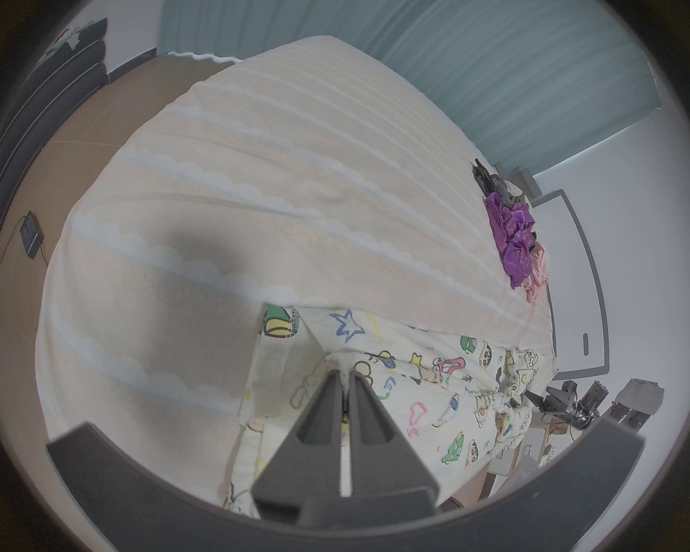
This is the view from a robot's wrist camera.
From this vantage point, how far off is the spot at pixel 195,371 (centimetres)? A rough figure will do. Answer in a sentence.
From the viewpoint of this photo, the spot at pixel 195,371 is 9 centimetres away.
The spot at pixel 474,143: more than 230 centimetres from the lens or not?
no
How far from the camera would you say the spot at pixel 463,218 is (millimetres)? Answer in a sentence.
The estimated depth of the spot at pixel 463,218 from the camera is 329 millimetres.
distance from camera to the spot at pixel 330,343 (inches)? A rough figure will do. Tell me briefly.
The depth of the spot at pixel 330,343 is 4 inches.
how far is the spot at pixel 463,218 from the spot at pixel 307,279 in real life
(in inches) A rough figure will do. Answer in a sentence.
The actual distance between the spot at pixel 307,279 and the spot at pixel 463,218 is close to 14 inches.
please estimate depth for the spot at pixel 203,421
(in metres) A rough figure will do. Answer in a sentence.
The estimated depth of the spot at pixel 203,421 from the camera is 0.08 metres.
